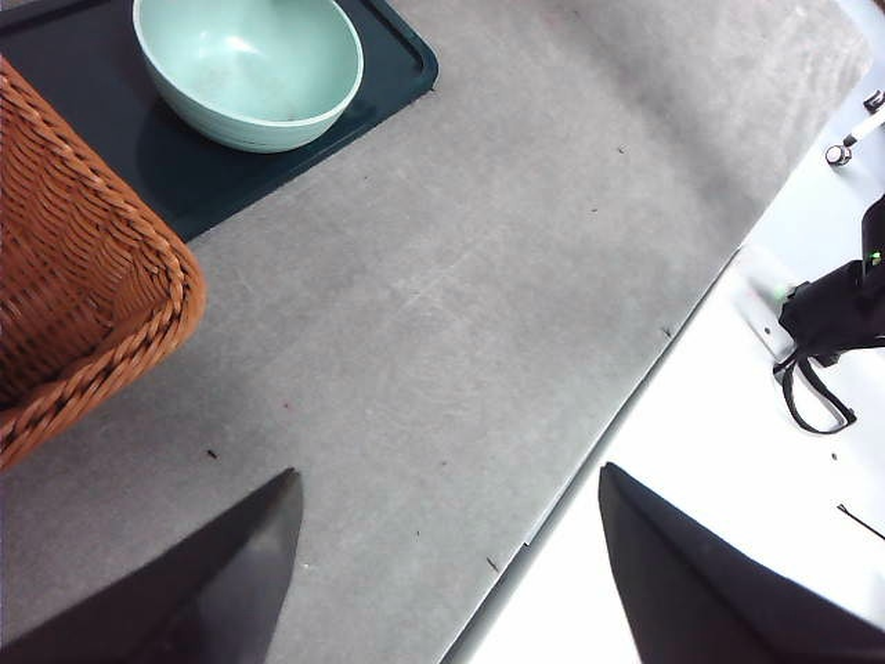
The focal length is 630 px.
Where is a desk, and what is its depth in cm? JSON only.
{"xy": [457, 275], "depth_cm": 40.8}
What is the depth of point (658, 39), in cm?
60.5
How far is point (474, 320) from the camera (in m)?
0.400
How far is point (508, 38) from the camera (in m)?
0.520
